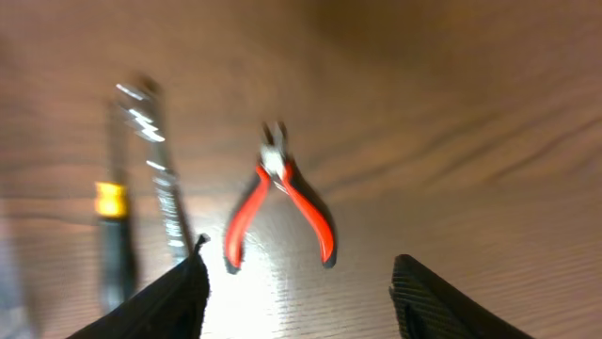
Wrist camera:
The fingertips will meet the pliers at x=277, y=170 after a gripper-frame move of 1.7 centimeters left, 2.8 centimeters down and 14.1 centimeters forward.
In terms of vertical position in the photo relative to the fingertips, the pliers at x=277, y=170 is further up.
